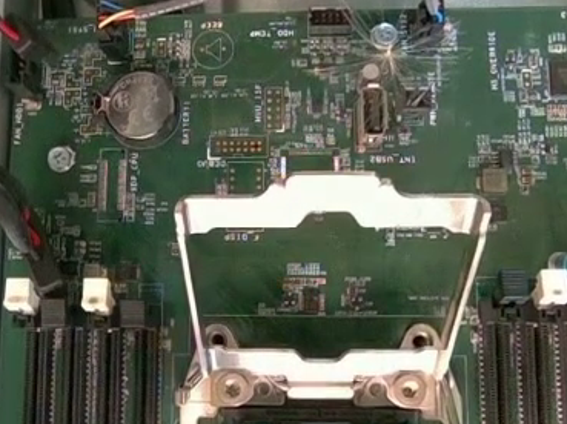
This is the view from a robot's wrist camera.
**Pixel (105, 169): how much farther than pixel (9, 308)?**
about 2.3 cm

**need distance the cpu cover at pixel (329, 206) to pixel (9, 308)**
about 9.0 cm

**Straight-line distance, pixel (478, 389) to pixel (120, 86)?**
about 12.9 cm

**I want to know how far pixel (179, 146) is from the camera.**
about 17.6 cm

